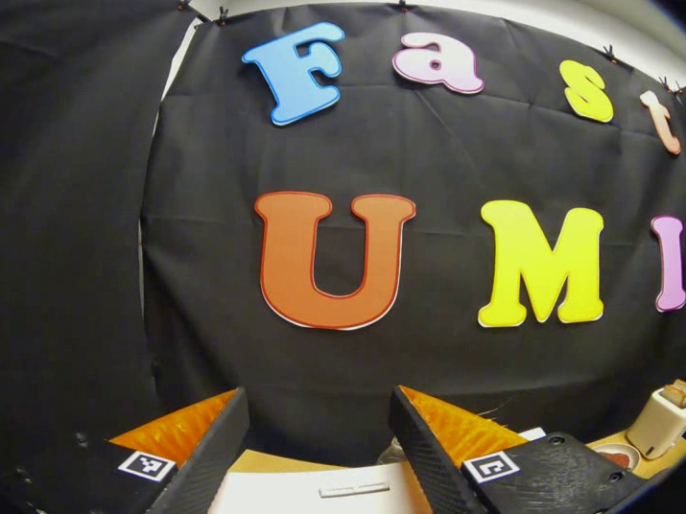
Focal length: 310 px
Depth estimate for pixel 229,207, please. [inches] 25.4 inches
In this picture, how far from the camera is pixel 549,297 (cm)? 58.7 centimetres
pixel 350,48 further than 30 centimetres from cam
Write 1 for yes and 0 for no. 1
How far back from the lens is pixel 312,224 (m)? 0.644 metres
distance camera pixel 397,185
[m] 0.643 metres
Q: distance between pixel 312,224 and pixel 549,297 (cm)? 57.7 centimetres
